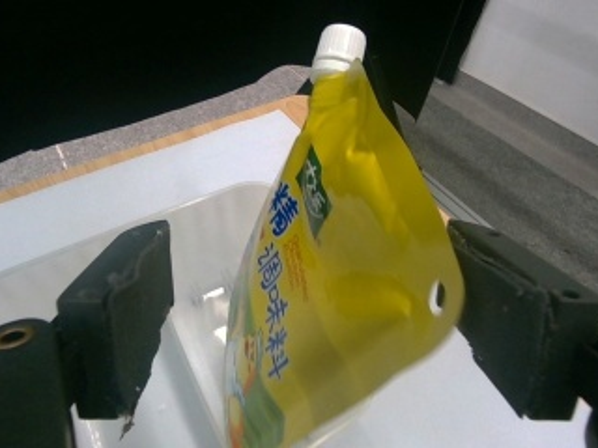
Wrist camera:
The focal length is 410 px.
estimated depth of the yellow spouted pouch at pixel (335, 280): 4.5 inches
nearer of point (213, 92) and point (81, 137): point (81, 137)
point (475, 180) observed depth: 54.1 inches
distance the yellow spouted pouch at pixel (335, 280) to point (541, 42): 64.1 inches
